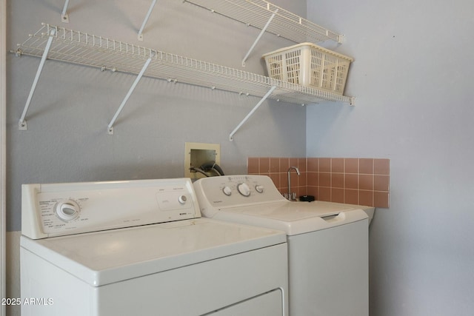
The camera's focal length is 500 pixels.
[request] How far off is the metal shelf support rod at <35, 81> from whoever took this picture? A rough figure will do.
[reply] The z-distance from the camera to the metal shelf support rod at <35, 81> is 2.0m.
[request] How far does the camera sit from the white plastic laundry basket? A rough figure will do.
[reply] The white plastic laundry basket appears at a camera distance of 2.8m.
[request] I'm trying to tell which is farther from the camera, the surface at <386, 79> or the surface at <11, 71>.
[reply] Of the surface at <386, 79> and the surface at <11, 71>, the one with the larger depth is the surface at <386, 79>.
[request] camera to the surface at <386, 229> distance pls
A rough figure will do.
[reply] The surface at <386, 229> has a depth from the camera of 2.9m.
[request] Tell me the distance from the viewpoint to the surface at <149, 138>. A rough figure will do.
[reply] In this image, the depth of the surface at <149, 138> is roughly 2.4m.
[request] Distance between the white plastic laundry basket at <309, 66> and the metal shelf support rod at <35, 81> please
A rough figure will do.
[reply] Measured in 3D, the distance from the white plastic laundry basket at <309, 66> to the metal shelf support rod at <35, 81> is 1.5m.
[request] Roughly how far is the surface at <149, 138> from the surface at <11, 71> in the actual scene? A rough figure will do.
[reply] Measured point to point, the surface at <149, 138> and the surface at <11, 71> are 0.7m apart.
